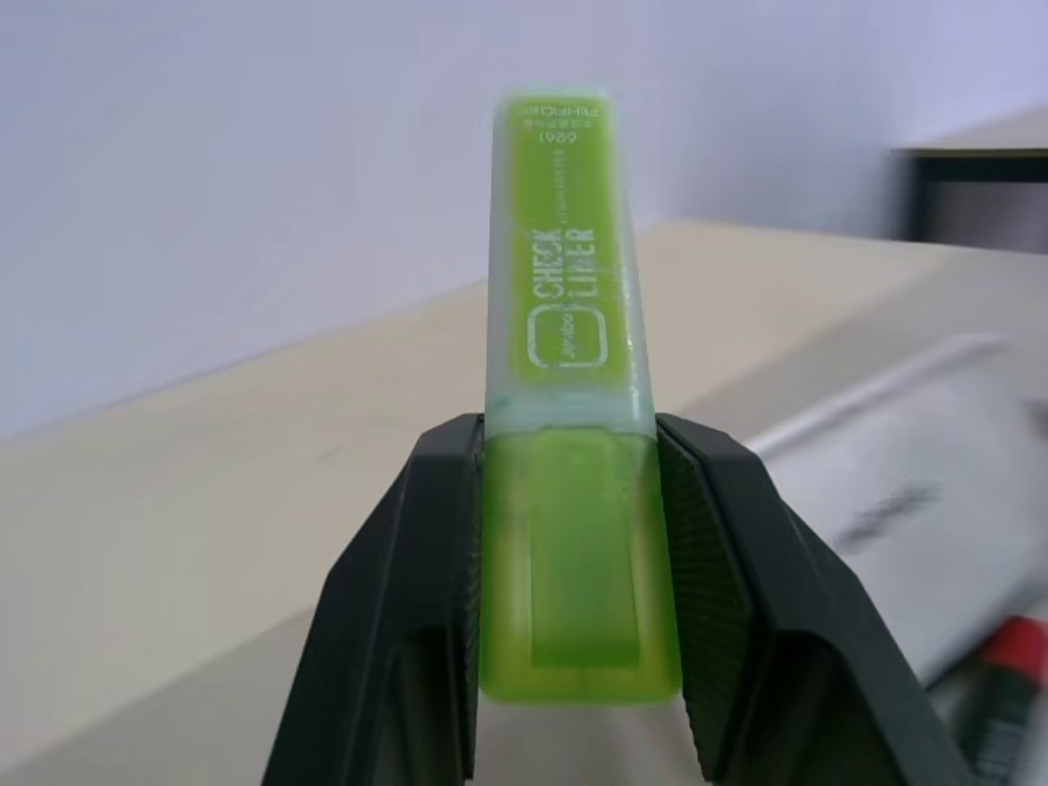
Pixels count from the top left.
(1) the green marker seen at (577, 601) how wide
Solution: 0.9 in.
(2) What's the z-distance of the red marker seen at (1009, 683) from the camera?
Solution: 8.2 in.
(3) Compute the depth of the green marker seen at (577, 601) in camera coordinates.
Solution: 3.0 in.
